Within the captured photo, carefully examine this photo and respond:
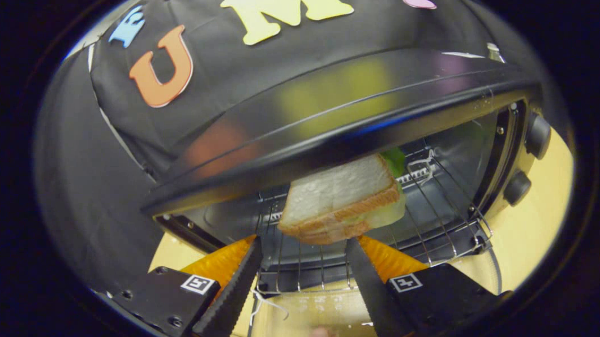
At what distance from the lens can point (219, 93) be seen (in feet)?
1.593

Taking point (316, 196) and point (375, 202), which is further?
point (316, 196)

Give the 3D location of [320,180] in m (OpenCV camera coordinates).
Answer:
(0.019, 0.013, 0.177)

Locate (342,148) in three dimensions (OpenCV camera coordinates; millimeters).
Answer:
(15, -8, 63)

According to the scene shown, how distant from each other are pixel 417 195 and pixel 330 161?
0.182m

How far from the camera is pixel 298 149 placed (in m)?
0.064

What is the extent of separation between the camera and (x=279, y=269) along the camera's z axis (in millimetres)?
181

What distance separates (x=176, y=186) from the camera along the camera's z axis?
87 millimetres

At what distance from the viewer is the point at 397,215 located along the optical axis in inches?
5.24

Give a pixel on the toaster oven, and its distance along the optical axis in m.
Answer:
[334, 122], 0.066 m

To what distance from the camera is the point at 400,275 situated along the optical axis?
7.3 cm

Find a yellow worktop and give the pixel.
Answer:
[531,230]

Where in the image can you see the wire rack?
(436, 215)

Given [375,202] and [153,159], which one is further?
[153,159]

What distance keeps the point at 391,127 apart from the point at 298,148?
0.034m

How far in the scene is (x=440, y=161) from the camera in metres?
0.170

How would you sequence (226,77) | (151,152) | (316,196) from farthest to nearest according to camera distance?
(151,152) > (226,77) > (316,196)

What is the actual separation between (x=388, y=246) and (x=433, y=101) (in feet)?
0.354

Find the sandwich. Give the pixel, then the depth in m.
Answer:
(342, 199), 0.143 m

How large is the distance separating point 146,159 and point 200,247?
31.47 inches

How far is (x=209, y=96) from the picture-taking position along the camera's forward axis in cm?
49.0
